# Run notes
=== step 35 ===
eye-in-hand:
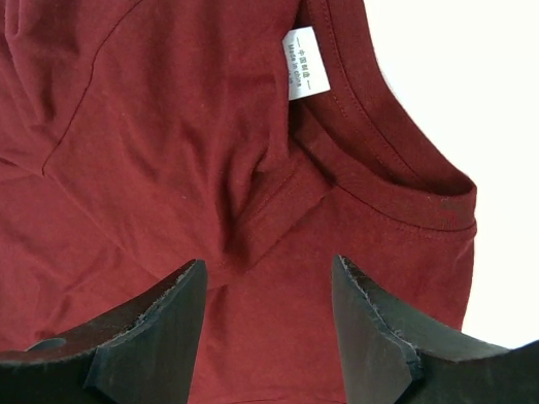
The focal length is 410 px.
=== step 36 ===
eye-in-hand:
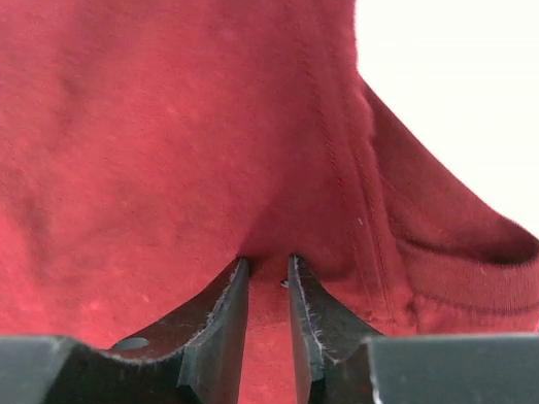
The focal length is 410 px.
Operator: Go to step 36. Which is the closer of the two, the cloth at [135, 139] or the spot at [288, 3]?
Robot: the spot at [288, 3]
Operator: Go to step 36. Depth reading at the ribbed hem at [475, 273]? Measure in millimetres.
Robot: about 136mm
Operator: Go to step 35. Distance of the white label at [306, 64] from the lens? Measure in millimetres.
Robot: about 192mm
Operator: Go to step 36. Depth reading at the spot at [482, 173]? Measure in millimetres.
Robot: about 133mm
